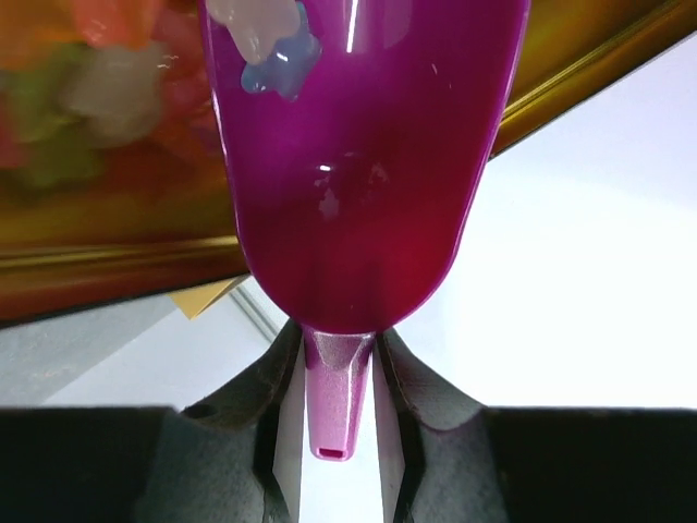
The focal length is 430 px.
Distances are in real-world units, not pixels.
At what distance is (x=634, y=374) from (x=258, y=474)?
0.678 m

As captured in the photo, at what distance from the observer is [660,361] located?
1.860 feet

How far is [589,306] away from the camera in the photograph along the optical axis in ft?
1.906

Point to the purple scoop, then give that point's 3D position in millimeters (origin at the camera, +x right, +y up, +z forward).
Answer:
[359,185], at (3, 20, 112)

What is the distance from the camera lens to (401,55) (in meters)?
0.099

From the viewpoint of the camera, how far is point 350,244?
0.381 ft

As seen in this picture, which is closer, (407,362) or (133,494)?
(133,494)

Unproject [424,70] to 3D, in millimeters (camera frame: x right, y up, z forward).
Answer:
(18, 46, 101)

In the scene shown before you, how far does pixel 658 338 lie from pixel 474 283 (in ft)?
0.806

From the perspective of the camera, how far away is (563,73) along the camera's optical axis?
152mm

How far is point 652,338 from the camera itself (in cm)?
55.8

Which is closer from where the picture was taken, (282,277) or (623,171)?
(282,277)

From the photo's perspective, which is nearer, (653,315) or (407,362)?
(407,362)

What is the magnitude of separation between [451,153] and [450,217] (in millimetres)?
17

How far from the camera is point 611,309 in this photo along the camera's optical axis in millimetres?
567

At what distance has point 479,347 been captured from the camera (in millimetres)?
702

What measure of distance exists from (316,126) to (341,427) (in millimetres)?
93

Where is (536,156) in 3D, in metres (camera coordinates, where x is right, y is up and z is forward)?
(0.235, 0.132, 0.524)
